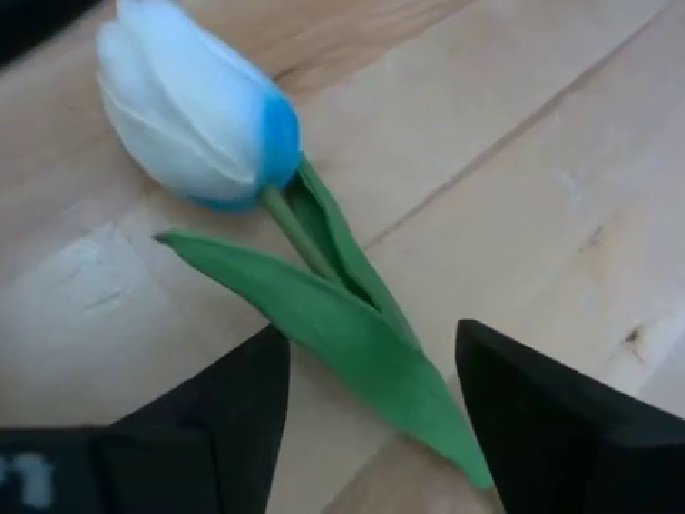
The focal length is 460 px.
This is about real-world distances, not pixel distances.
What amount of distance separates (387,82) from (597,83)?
0.279 feet

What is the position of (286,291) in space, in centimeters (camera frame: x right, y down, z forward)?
(-1.2, 0.8, 10.2)

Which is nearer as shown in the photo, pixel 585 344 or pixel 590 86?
pixel 585 344

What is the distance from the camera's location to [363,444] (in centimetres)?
11.7

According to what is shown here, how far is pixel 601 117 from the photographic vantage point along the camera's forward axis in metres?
0.168

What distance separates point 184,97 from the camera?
0.286ft

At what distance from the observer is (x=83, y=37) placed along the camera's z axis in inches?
4.70

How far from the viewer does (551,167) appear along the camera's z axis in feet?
0.510

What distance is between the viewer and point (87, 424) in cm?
10.1

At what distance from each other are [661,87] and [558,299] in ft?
0.344

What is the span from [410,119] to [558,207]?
5.7 cm

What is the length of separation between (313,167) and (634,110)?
129mm

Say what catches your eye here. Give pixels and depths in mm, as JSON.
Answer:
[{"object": "tulip", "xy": [197, 122], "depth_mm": 87}]

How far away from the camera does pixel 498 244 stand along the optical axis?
0.467 feet

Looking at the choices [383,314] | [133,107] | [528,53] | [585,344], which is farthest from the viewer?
[528,53]

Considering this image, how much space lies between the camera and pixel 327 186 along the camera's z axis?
0.130 metres

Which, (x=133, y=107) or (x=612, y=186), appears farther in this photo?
(x=612, y=186)

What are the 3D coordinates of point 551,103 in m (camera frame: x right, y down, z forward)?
(0.073, -0.054, 0.162)
